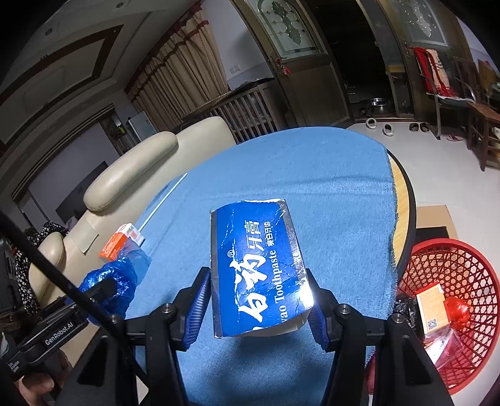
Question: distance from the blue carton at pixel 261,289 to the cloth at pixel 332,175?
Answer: That's roughly 33.0 cm.

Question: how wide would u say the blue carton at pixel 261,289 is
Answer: I'd put it at 5.3 cm.

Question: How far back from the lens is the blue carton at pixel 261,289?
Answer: It's roughly 9.5 cm from the lens.

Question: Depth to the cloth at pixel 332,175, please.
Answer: I'd estimate 35.7 cm.

